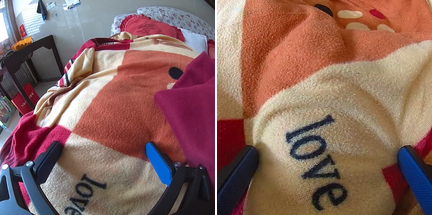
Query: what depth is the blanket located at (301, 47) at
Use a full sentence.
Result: The distance between the lens and the blanket located at (301, 47) is 4.4in.
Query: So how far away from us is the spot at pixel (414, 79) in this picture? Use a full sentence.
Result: Measured from the camera, the spot at pixel (414, 79) is 3.9in away.
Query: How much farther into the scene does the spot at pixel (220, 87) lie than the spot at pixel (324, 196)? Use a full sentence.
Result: The front-to-back separation from the spot at pixel (324, 196) back to the spot at pixel (220, 87) is 1.5in.
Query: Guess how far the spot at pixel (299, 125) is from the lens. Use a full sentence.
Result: In camera coordinates, the spot at pixel (299, 125) has a depth of 3.5in.
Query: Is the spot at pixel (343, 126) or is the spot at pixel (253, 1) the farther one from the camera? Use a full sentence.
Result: Given the spot at pixel (343, 126) and the spot at pixel (253, 1), the farther one from the lens is the spot at pixel (253, 1).
